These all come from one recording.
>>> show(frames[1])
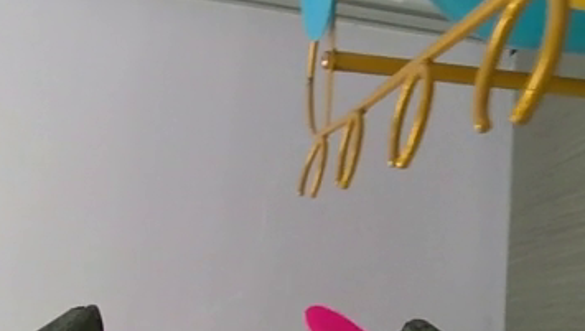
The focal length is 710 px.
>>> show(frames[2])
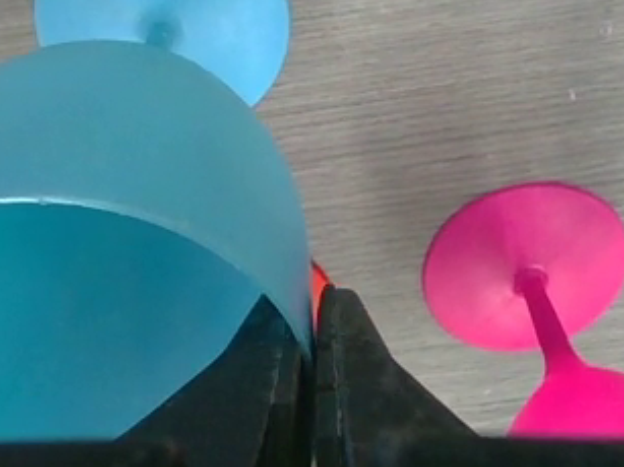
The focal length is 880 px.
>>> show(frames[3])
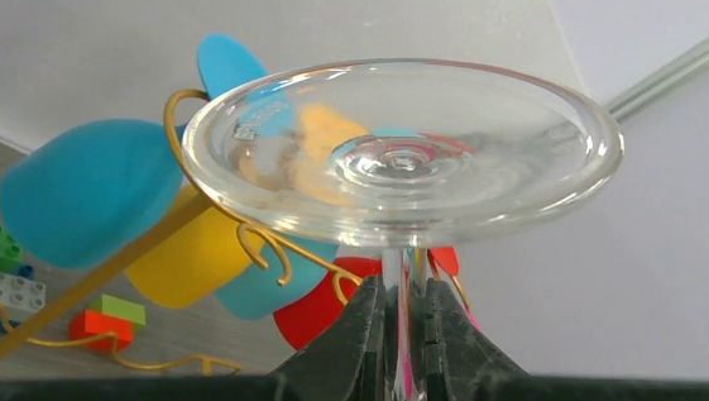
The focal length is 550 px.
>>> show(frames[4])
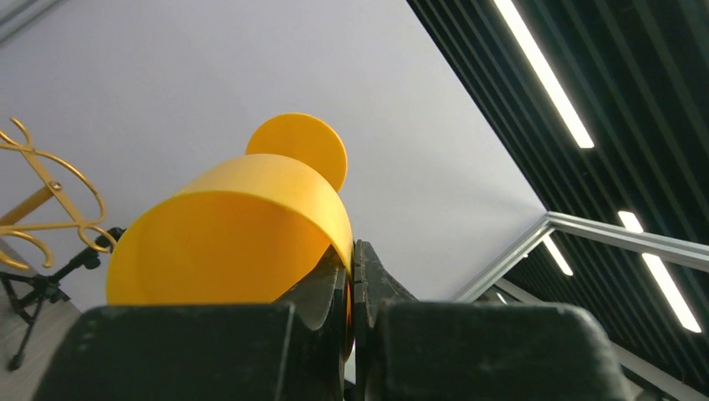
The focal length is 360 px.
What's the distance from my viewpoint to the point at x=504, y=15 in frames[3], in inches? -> 28.1 in
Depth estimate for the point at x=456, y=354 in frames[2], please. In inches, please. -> 13.4 in
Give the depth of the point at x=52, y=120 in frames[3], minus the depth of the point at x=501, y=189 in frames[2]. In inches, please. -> 14.4 in
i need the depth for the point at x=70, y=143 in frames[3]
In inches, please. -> 13.5 in
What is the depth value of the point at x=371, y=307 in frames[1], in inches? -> 36.1 in
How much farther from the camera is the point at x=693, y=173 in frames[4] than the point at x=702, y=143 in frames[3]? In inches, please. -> 38.8 in
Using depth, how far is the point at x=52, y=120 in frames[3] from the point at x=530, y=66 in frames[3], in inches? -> 24.6 in
